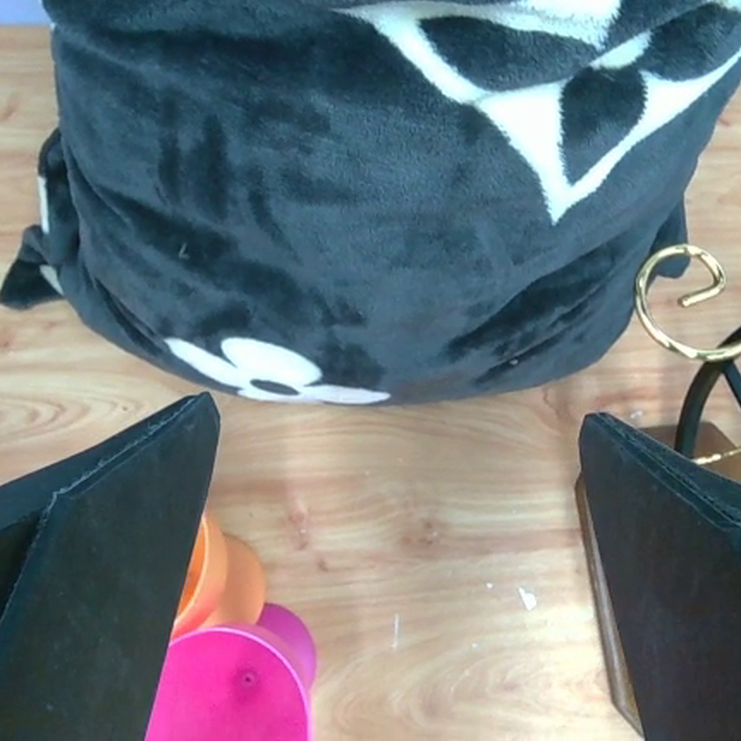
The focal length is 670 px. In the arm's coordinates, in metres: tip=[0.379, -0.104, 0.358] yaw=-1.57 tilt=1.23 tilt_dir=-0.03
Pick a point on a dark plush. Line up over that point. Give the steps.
Dark plush: pixel (365, 160)
Going straight down, the gripper lands at: (353, 528)
Offset right in the picture ≈ -0.008 m
Offset up in the picture ≈ 0.096 m
Picture right, in the arm's axes = (cos(yaw), sin(yaw)) = (cos(-1.57), sin(-1.57)) = (0.001, -1.000)
Picture up, in the arm's axes = (-sin(yaw), cos(yaw)) = (1.000, 0.001)
Move = offset right * picture right + offset up * picture up = -0.008 * (0.001, -1.000) + 0.096 * (1.000, 0.001) = (0.096, 0.008) m
Goal = tip + move = (0.379, -0.104) + (0.096, 0.008) = (0.475, -0.096) m
Distance to move = sqrt(0.096^2 + 0.008^2) = 0.096 m
Already lined up (within 0.02 m)? 0.096 >= 0.02, so no
